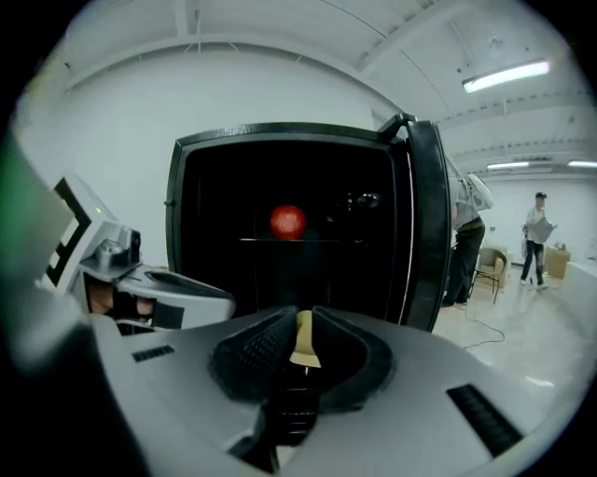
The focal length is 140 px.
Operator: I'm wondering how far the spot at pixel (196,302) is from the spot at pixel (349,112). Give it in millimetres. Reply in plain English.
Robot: Just about 1789 millimeters.
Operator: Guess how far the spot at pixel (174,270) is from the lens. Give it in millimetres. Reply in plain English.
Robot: About 170 millimeters.
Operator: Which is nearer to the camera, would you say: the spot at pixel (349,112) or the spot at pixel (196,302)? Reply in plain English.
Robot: Pretty sure it's the spot at pixel (196,302).
